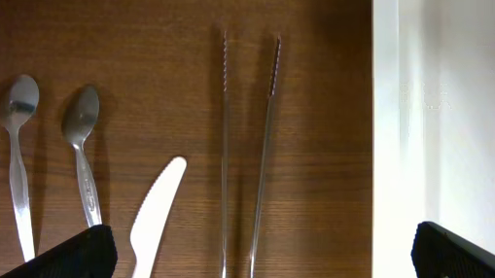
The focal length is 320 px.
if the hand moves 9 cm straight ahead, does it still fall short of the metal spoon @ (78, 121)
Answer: Yes
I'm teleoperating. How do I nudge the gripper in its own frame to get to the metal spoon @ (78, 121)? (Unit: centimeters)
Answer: 13.9 cm to the left / 2.6 cm down / 14.1 cm forward
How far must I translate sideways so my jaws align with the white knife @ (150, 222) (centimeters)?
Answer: 8.7 cm to the left
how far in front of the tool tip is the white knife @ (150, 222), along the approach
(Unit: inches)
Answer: 4.4 in
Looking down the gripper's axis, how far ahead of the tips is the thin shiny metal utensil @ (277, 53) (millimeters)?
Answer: 178 mm
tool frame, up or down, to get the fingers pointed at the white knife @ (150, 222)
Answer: Down
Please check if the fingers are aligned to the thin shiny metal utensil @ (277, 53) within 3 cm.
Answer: Yes
